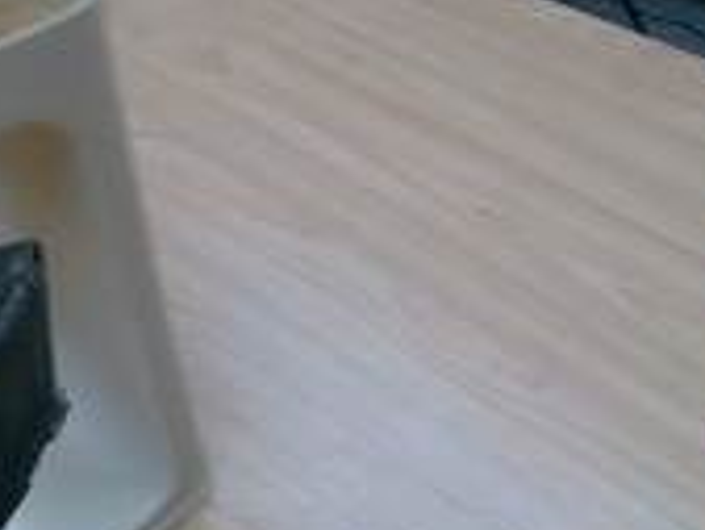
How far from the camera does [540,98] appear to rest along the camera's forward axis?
478 mm

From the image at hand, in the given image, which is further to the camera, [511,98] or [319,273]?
[511,98]

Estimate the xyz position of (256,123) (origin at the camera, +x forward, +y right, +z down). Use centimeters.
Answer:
(46.6, -5.0, -7.4)

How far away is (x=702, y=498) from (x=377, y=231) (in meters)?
0.170

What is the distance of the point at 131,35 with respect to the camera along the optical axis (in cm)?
53.2

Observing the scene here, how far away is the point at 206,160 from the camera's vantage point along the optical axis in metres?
0.445

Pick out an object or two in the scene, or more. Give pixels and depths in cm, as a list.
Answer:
- dispenser (64, 185): 21.9 cm

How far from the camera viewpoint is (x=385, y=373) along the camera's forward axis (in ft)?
1.150

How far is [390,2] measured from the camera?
552 mm

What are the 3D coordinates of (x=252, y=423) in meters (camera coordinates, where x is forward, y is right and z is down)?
(0.336, -0.037, 0.058)

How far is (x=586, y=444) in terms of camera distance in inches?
12.92

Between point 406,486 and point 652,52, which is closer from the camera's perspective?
point 406,486

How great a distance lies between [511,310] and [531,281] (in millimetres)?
19

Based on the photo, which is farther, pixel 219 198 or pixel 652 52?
pixel 652 52

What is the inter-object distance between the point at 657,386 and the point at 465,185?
0.131m

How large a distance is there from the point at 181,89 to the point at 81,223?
0.279 m

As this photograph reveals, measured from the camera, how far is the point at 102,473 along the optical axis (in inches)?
12.05

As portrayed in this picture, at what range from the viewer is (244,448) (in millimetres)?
328
